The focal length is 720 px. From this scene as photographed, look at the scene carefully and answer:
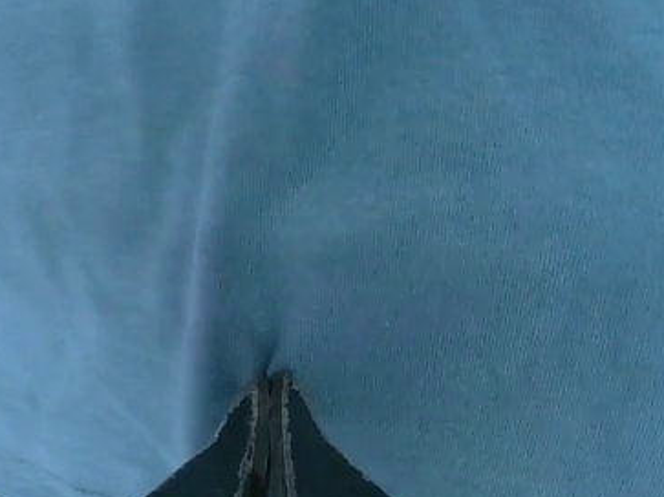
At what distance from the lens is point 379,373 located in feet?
0.464

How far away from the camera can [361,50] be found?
12.1 cm

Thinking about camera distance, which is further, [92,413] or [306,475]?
[92,413]

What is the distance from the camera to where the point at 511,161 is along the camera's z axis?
4.80 inches

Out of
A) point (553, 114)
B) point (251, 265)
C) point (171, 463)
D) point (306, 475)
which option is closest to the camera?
point (306, 475)

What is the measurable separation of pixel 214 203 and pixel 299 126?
0.023m

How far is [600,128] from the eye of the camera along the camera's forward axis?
0.117 m

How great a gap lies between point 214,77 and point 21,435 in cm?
12.3

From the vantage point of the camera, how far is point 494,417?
13.8cm

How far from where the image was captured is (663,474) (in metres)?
0.132

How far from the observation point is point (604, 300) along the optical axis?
0.125 m

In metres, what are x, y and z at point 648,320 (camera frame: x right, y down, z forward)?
(0.053, 0.012, 0.124)

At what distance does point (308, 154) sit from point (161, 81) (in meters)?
0.032

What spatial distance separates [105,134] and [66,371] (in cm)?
6.6

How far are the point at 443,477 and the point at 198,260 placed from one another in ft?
0.220

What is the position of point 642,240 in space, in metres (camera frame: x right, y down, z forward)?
(0.050, -0.001, 0.120)

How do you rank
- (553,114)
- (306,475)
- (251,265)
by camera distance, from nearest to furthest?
(306,475) → (553,114) → (251,265)

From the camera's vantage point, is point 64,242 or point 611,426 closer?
point 611,426

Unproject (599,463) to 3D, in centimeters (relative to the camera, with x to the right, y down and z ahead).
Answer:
(5.0, 4.1, 13.5)

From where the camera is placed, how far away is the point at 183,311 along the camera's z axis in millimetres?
151

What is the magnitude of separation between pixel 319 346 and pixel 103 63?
0.069 metres

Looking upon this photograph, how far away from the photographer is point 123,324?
6.34 inches
